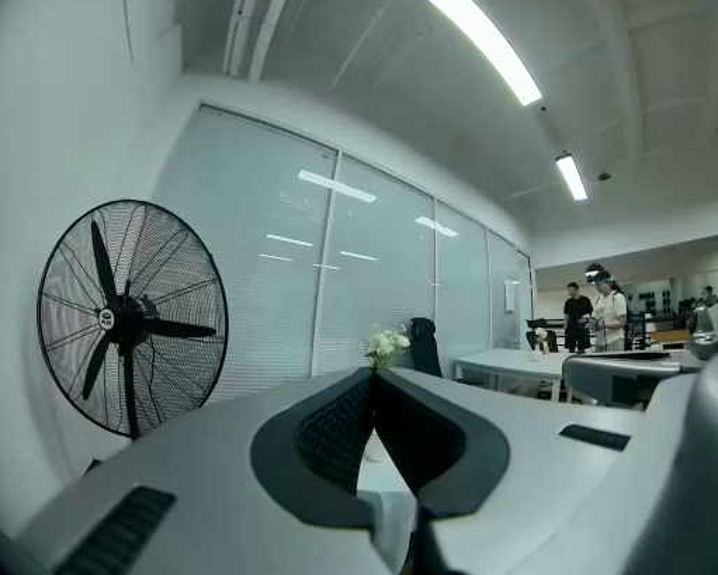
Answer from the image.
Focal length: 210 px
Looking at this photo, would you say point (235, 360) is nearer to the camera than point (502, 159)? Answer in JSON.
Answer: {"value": true}
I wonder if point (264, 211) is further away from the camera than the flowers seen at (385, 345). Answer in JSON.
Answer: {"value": true}
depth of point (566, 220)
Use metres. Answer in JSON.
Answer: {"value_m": 2.97}
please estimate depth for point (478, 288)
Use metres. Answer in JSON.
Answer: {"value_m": 2.27}
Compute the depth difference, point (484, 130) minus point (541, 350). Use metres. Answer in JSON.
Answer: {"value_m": 0.35}
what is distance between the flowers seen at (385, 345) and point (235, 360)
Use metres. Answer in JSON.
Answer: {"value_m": 0.86}
